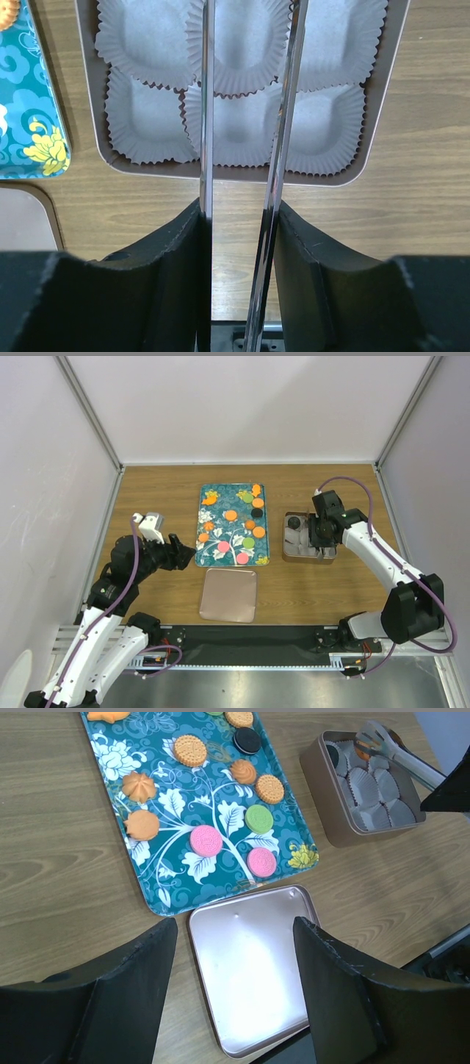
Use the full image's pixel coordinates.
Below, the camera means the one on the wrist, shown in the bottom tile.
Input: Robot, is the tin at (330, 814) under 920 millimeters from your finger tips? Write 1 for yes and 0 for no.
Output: 1
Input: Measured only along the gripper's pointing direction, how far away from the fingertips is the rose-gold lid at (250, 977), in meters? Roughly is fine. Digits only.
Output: 0.07
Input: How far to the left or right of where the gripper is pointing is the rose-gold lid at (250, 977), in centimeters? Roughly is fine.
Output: right by 2
